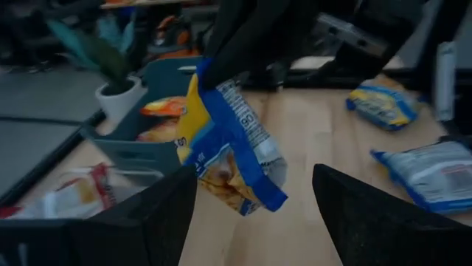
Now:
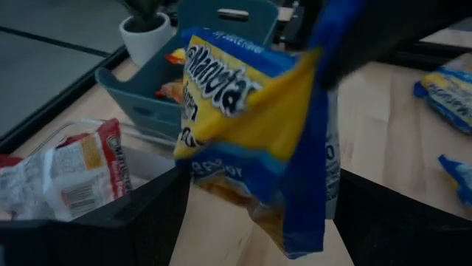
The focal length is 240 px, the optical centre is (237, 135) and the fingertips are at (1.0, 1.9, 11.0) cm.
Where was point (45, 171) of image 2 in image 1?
[49, 209]
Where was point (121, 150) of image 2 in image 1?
[109, 187]
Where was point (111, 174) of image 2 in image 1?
[104, 205]
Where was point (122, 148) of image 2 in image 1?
[110, 185]
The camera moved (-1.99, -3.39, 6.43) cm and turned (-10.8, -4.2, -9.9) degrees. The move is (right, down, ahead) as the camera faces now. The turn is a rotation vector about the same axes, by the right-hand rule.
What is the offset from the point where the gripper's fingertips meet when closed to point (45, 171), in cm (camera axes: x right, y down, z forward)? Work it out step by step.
In image 1: (49, 209)
Lens distortion: small
Corrected for the turn = (49, 209) rotated by (10.8, 4.2, 9.9) degrees = (75, 130)
Parallax in y = 130 − 171 = -41 px
Pixels from centre = 130 − 135 = -5 px
Depth = (focal length × move down − pixels from centre × move ahead) ÷ parallax = (240 × (-3.39) − (-5) × 6.43) ÷ (-41) = (-813.6 − (-32.15)) ÷ (-41) = -781.45 ÷ (-41) = 19.1 cm
Right of the camera ≈ -15.5 cm
Down from the camera ≈ 3.0 cm
Offset = (right, down, depth) − fingertips = (-15.5, 3.0, 19.1) − (1.0, 1.9, 11.0) = (-16.5, 1.1, 8.1) cm
Would closing now pinch that exact spot? no
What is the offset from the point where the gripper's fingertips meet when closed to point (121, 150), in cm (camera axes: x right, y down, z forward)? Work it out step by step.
In image 1: (109, 187)
Lens distortion: small
Corrected for the turn = (109, 187) rotated by (10.8, 4.2, 9.9) degrees = (130, 120)
Parallax in y = 120 − 150 = -30 px
Pixels from centre = 120 − 135 = -15 px
Depth = (focal length × move down − pixels from centre × move ahead) ÷ parallax = (240 × (-3.39) − (-15) × 6.43) ÷ (-30) = (-813.6 − (-96.45)) ÷ (-30) = -717.15 ÷ (-30) = 23.9 cm
Right of the camera = (x − centre x) × depth ÷ focal length = (121 − 237) × 23.9 ÷ 240 = -11.6 cm
Down from the camera = (y − centre y) × depth ÷ focal length = (150 − 135) × 23.9 ÷ 240 = 1.5 cm
Offset = (right, down, depth) − fingertips = (-11.6, 1.5, 23.9) − (1.0, 1.9, 11.0) = (-12.6, -0.4, 12.9) cm
Would closing now pinch that exact spot? no
